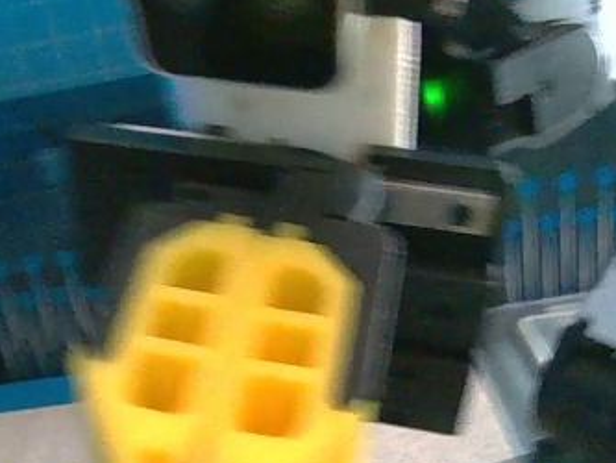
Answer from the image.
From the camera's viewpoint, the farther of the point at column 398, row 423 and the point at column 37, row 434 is the point at column 37, row 434.
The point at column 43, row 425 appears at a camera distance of 67.4 cm.
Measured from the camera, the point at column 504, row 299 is 74.3 cm away.
